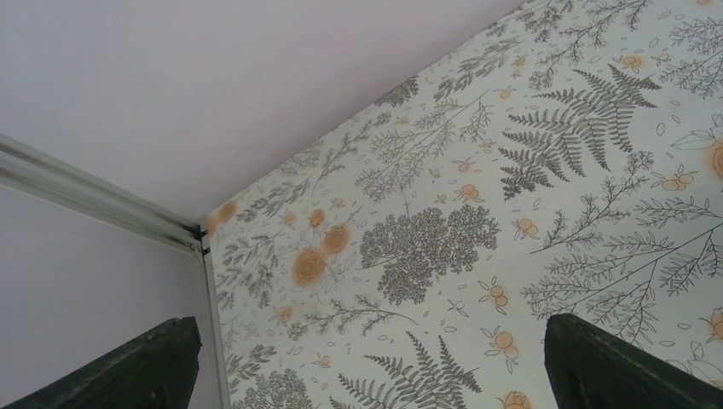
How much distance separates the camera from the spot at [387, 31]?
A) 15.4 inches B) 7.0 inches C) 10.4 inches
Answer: A)
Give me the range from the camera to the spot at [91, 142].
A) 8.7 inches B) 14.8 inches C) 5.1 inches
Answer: B)
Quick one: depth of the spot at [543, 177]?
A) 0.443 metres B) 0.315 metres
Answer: B)
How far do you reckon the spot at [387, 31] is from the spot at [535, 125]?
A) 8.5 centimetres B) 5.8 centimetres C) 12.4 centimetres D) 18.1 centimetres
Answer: D)
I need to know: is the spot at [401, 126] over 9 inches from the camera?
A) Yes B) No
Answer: A)
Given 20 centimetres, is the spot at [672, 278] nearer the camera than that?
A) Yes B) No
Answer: B)
